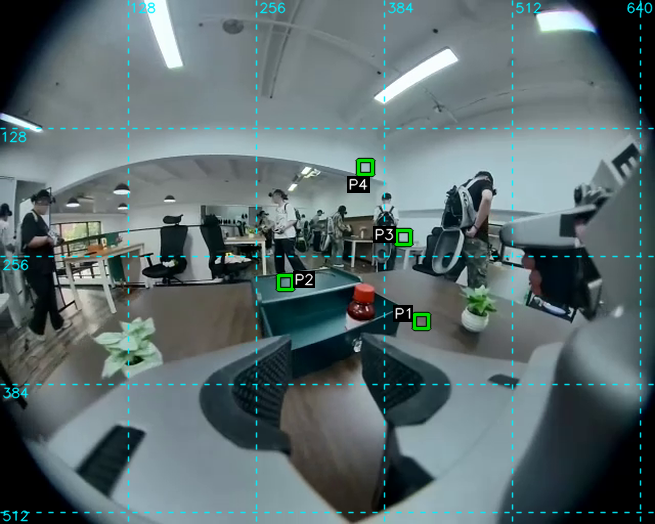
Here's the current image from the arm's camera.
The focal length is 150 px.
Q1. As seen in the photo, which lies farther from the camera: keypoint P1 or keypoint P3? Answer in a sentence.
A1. From the camera's viewpoint, the farther of keypoint P1 and keypoint P3 is keypoint P3.

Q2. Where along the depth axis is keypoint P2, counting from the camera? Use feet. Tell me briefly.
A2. Keypoint P2 lies at roughly 1.1 ft from the camera.

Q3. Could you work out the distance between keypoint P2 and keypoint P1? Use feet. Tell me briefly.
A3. Keypoint P2 and keypoint P1 are 1.1 ft apart.

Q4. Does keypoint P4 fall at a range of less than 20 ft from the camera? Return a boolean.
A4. true

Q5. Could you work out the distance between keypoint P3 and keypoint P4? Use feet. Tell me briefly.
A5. Straight-line distance, keypoint P3 to keypoint P4: 5.8 ft.

